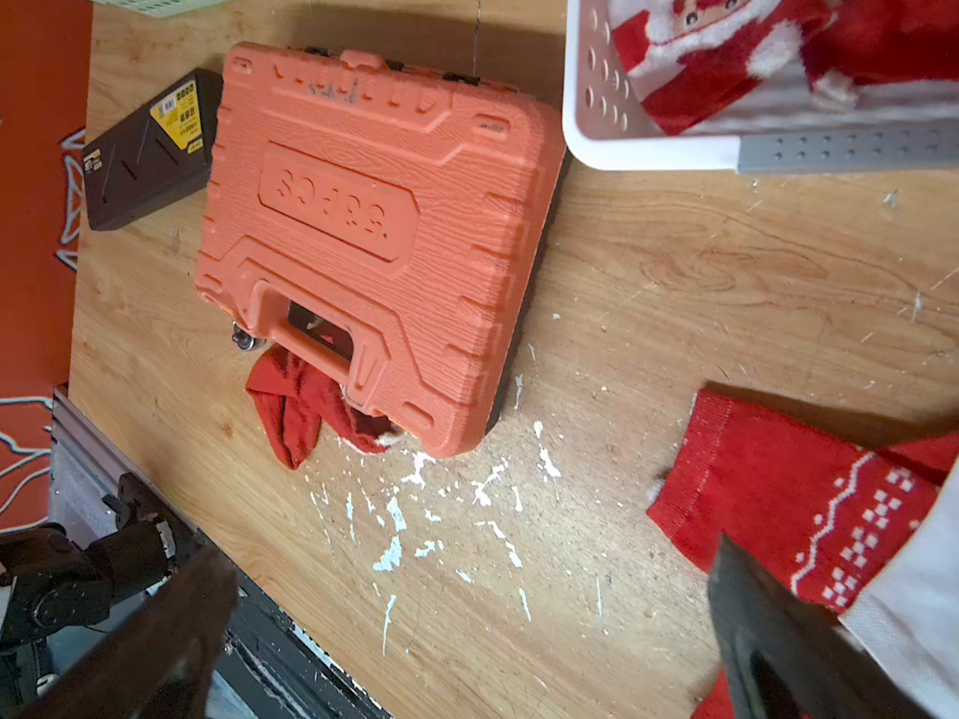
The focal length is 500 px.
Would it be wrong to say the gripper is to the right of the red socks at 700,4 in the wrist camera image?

Yes

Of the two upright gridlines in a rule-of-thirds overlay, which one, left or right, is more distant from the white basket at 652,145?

Left

